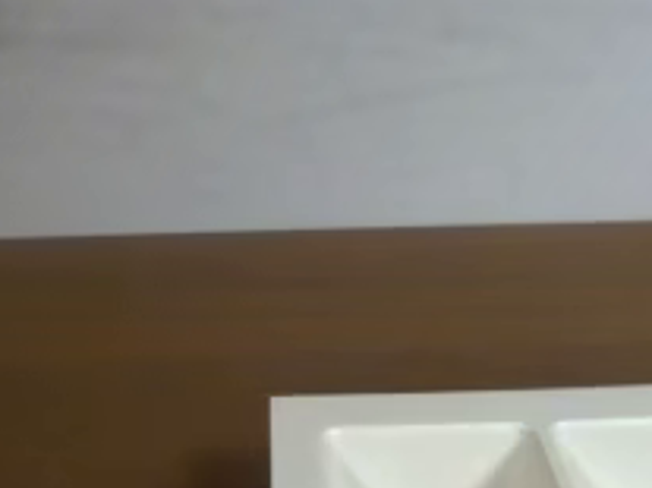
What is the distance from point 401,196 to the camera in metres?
0.610

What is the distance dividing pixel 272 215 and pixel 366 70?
100 mm

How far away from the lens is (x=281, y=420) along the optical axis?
0.344 meters

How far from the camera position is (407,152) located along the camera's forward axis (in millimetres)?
600

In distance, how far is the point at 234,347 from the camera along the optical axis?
490 millimetres

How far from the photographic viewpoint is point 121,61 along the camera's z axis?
570mm

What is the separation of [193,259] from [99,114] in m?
0.096

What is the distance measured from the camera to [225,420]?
17.13 inches

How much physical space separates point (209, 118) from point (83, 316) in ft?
0.453

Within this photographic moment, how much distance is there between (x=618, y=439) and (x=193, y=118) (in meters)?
0.325

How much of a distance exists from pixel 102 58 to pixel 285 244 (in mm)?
144

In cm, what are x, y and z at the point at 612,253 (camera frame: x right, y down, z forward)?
(16.2, 0.7, 58.6)

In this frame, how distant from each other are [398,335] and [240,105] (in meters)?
0.168

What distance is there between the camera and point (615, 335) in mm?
502

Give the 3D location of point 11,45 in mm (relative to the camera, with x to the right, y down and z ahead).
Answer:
(-171, -106, 563)

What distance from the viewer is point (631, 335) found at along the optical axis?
502 millimetres

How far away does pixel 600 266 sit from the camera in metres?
0.573

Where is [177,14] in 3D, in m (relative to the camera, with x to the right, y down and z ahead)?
(-0.080, -0.121, 0.563)
